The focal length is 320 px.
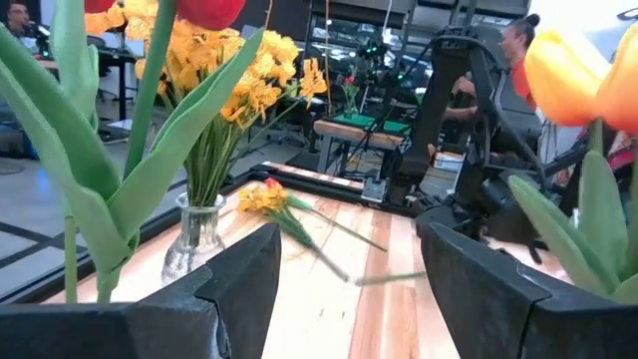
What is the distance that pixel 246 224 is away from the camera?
58.9 cm

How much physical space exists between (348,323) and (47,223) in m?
2.347

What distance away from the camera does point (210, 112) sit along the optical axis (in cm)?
10.7

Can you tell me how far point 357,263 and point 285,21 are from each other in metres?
5.001

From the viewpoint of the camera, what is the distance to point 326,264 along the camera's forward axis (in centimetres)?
51.1

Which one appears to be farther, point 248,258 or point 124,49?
point 124,49

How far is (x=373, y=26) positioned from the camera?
15.065ft

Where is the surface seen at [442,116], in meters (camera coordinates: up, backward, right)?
(0.134, -0.648, 0.241)

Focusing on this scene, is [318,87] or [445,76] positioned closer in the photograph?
[318,87]

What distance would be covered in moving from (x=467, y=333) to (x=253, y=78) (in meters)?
0.184

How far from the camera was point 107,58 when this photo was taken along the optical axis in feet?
11.791

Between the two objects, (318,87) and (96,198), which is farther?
(318,87)

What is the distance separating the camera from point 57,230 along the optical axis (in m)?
1.926

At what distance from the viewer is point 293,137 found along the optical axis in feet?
16.831

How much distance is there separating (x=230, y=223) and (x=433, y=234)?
52.9 centimetres

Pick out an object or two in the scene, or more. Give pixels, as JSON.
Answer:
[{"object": "person", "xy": [517, 41]}]

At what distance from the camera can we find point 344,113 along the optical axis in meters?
2.653

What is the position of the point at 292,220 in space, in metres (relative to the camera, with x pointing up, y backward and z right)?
(-0.071, -0.605, -0.056)
